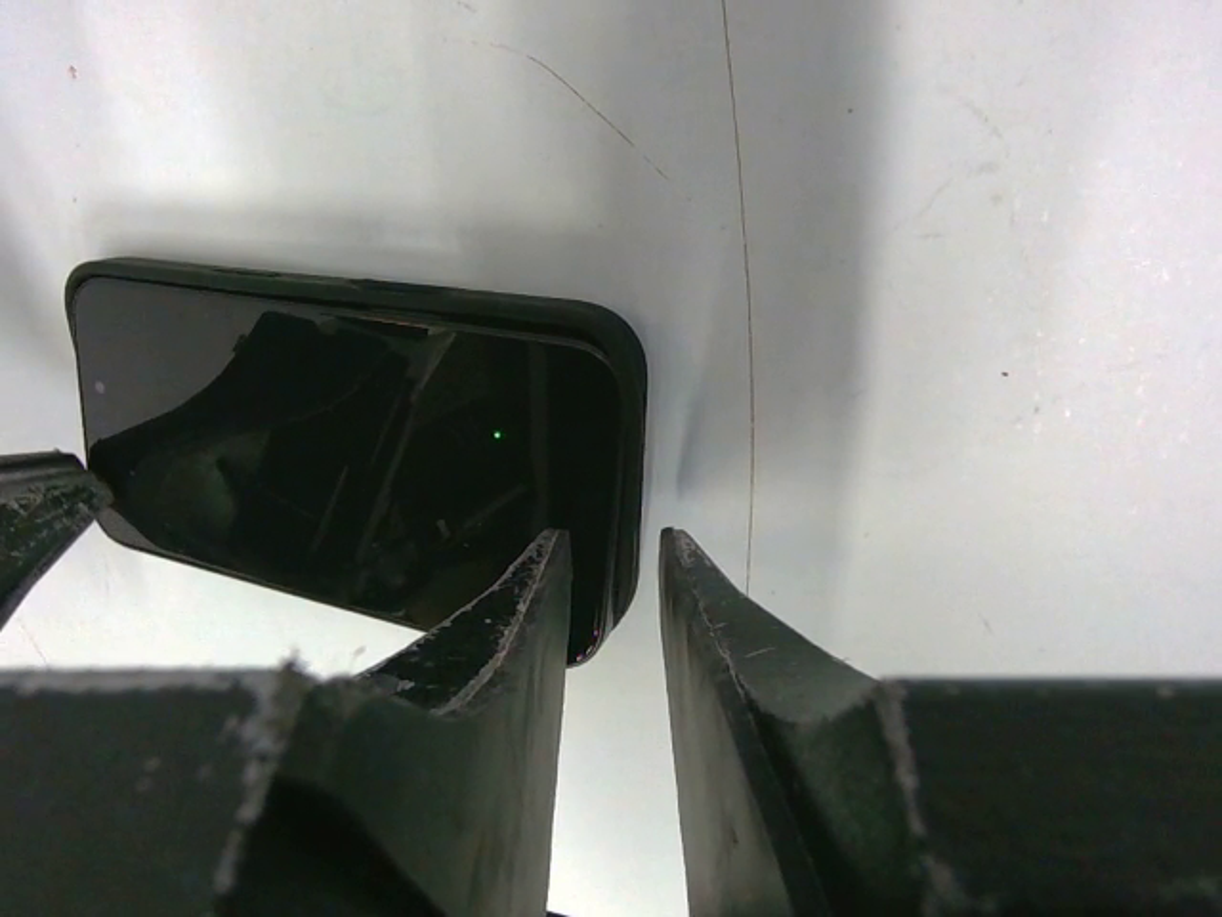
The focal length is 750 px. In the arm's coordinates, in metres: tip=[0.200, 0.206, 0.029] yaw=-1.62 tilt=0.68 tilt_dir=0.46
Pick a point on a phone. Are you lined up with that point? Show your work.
Phone: pixel (346, 444)
Going straight down, the gripper lands at: (620, 519)
Offset right in the image ≈ -0.069 m
Offset up in the image ≈ 0.011 m
Image right, in the arm's axes = (cos(yaw), sin(yaw)) = (cos(-1.62), sin(-1.62)) = (-0.049, -0.999)
Image up, in the arm's axes = (-sin(yaw), cos(yaw)) = (0.999, -0.049)
Move = offset right * image right + offset up * image up = -0.069 * (-0.049, -0.999) + 0.011 * (0.999, -0.049) = (0.014, 0.068) m
New position = tip + move = (0.200, 0.206) + (0.014, 0.068) = (0.214, 0.274) m
Distance to move = sqrt(0.014^2 + 0.068^2) = 0.069 m
Lined up (within 0.02 m)? 0.069 >= 0.02, so no
